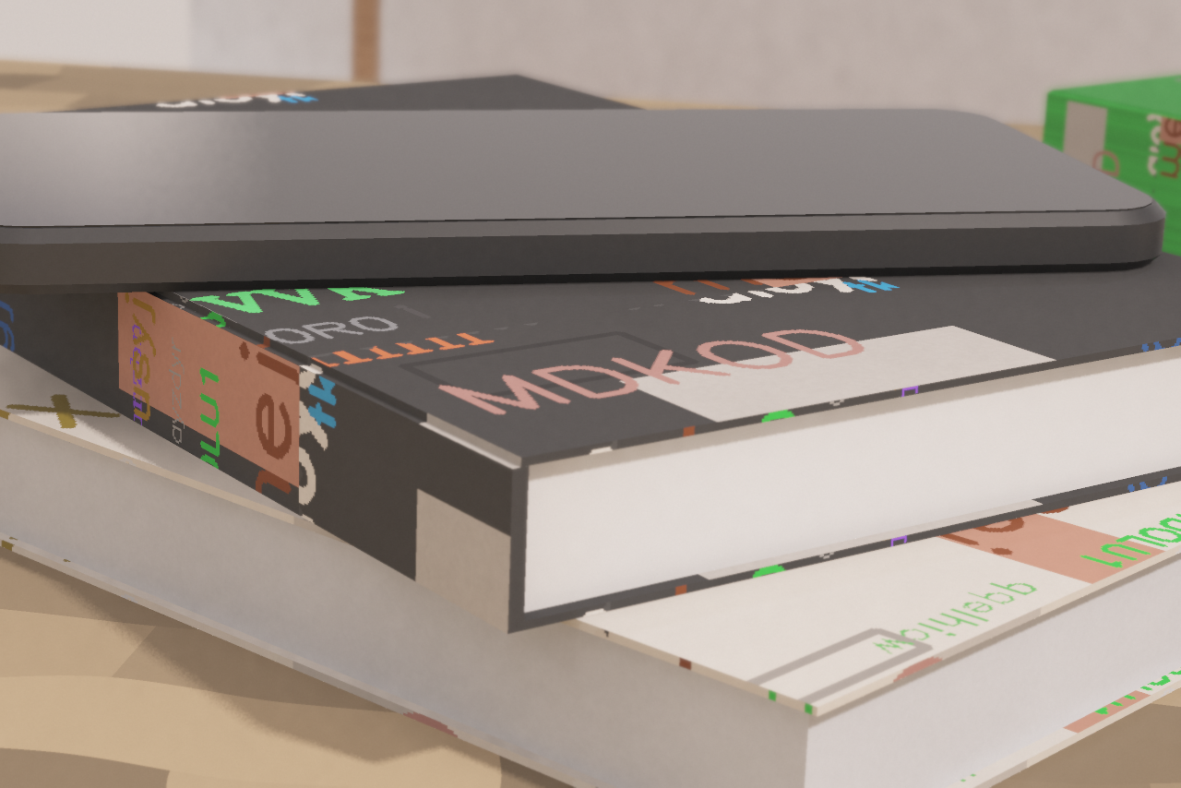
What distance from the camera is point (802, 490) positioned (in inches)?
11.29

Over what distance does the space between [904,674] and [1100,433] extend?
65 mm

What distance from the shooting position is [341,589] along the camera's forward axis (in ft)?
0.971

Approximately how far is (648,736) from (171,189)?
108 millimetres

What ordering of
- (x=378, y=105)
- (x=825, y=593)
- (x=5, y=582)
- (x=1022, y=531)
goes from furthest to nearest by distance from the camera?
(x=378, y=105), (x=5, y=582), (x=1022, y=531), (x=825, y=593)

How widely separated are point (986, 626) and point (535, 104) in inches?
7.80

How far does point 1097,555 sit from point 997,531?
12mm

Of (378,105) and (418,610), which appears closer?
(418,610)

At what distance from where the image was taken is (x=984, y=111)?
4.259m

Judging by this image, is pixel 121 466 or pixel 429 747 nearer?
pixel 429 747

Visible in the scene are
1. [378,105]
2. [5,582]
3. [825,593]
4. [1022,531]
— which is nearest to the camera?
[825,593]

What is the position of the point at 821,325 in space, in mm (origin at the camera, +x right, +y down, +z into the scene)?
(28, -8, 314)

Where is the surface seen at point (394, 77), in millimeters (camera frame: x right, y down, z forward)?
(-389, -628, 5221)

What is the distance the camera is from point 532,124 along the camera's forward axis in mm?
387

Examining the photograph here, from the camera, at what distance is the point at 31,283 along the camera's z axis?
312 mm

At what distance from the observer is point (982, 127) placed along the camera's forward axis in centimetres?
39.7

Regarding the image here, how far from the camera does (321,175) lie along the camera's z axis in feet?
1.135

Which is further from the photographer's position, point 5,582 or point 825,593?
point 5,582

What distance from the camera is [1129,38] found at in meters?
4.049

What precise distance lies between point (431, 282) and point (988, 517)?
0.074 meters

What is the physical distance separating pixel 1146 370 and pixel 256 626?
110mm

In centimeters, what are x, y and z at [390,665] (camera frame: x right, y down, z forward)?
(-2.2, 3.0, 29.3)

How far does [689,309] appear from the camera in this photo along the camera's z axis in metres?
0.319
